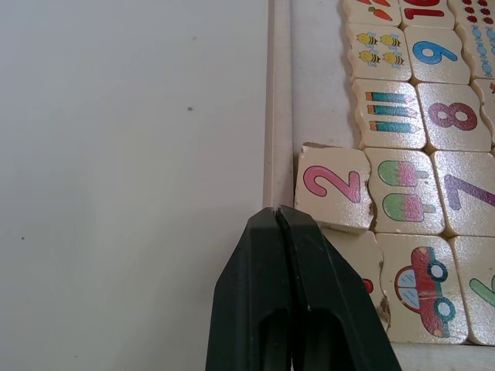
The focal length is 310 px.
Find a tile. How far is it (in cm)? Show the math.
Location: (418, 278)
Edges: (415, 235), (429, 342)
Apparent span = √((429 − 415)² + (342 − 235)²) = 108 px
Actual span ≈ 3.4 cm
Depth = focal length × actual span / apparent span = 310 × 3.4 / 108 = 9.8 cm
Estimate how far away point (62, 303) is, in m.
0.099
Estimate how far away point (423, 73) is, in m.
0.139
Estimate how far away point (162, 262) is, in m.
0.105
